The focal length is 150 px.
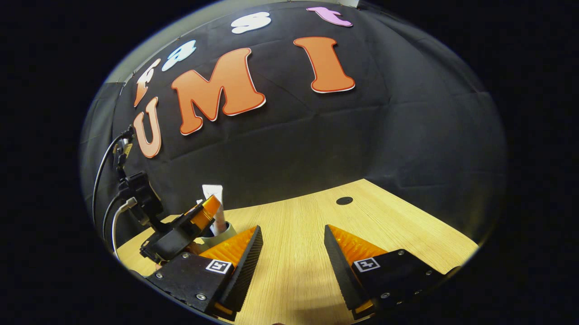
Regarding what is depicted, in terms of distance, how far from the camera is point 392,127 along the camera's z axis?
40.5 cm

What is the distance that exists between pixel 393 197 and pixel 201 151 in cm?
66.2

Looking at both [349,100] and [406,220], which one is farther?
[349,100]

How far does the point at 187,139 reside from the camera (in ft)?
1.486

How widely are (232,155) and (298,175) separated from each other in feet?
0.812

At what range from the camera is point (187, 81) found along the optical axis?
35.8cm

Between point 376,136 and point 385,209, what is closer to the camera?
point 385,209

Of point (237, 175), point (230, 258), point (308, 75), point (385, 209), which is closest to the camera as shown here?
point (230, 258)

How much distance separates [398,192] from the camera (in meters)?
0.424

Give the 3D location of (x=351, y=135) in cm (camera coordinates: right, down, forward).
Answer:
(20.7, -11.8, 45.1)

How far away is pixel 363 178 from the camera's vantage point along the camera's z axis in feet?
1.697

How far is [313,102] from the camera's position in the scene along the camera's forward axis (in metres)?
0.412

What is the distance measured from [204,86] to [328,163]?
0.554m

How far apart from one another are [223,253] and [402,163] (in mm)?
561

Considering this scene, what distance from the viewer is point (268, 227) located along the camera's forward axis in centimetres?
37.6

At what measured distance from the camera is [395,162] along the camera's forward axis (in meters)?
0.422

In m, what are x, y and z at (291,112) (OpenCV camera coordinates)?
(0.002, -0.192, 0.427)

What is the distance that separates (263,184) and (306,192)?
166 millimetres

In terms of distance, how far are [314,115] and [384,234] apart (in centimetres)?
41.6

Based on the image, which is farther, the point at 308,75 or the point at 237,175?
the point at 237,175

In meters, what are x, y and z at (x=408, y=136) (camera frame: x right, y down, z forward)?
(0.411, -0.117, 0.368)

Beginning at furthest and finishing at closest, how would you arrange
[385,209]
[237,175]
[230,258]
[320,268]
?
1. [237,175]
2. [385,209]
3. [320,268]
4. [230,258]

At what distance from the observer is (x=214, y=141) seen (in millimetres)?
461
